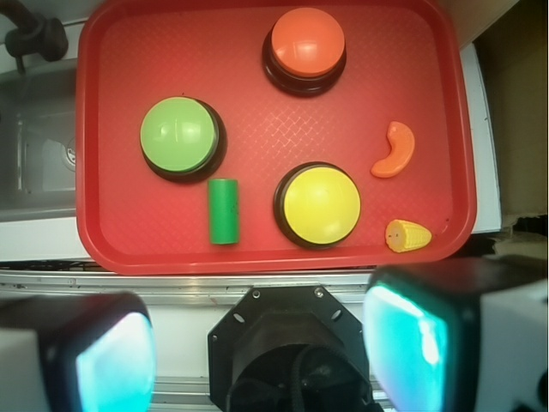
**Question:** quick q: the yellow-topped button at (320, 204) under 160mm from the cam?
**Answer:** no

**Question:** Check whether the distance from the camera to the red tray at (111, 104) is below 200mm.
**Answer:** no

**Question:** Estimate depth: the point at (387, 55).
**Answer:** 302mm

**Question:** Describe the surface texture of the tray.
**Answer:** The tray has a fine, raised textured pattern across its base.

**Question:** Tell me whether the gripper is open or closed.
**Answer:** It's open.

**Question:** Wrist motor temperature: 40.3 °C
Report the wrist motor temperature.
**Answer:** 40.3 °C

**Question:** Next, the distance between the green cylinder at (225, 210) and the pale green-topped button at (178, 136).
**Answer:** 82mm

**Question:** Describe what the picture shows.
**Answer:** A robot gripper is beside a red tray holding green, orange and yellow push buttons, a green cylinder, a curved orange piece and a small yellow corn-like toy, with part of a sink at the left.

